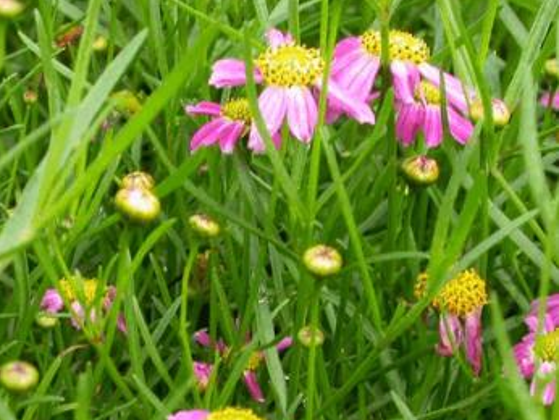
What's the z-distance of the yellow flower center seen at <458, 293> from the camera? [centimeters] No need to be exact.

I'd say 31 cm.

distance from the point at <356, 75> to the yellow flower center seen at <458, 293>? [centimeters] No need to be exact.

It's about 4 cm.

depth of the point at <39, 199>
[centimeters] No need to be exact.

25 cm or so.

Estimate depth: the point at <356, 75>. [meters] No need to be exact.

I'd say 0.33 m.

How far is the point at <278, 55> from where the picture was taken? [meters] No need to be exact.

Somewhere near 0.32 m.

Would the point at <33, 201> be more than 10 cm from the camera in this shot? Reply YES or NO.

YES

